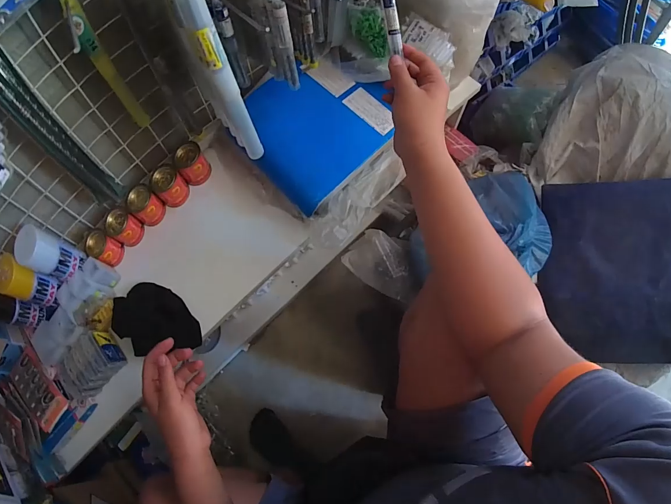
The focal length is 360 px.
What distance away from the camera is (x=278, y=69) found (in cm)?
48.9

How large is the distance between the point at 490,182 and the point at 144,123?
0.668 m

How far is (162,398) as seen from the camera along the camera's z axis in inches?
14.58

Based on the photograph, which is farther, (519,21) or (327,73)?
(519,21)

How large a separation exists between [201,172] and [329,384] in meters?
0.563

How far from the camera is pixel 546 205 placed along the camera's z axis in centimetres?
68.7

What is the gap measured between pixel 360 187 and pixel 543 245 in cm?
39.4

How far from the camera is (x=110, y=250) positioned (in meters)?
0.554

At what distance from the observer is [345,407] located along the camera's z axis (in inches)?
31.79

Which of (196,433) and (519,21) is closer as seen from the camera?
(196,433)

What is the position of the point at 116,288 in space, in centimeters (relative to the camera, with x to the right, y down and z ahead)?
(-41.0, 7.4, 57.7)

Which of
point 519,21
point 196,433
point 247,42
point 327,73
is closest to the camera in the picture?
point 196,433

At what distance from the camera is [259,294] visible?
857mm

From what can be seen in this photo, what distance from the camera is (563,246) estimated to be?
66.0 centimetres

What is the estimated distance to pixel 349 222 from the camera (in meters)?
0.597

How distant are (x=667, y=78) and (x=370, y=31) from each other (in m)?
0.715

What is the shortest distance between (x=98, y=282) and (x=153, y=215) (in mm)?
159

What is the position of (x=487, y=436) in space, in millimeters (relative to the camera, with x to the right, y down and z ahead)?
(192, 248, 395)

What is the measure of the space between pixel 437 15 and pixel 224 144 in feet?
1.505

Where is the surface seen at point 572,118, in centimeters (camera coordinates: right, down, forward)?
(56.1, -31.2, 66.9)

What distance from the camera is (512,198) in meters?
0.655

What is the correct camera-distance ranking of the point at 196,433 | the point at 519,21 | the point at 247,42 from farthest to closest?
the point at 519,21 > the point at 247,42 > the point at 196,433
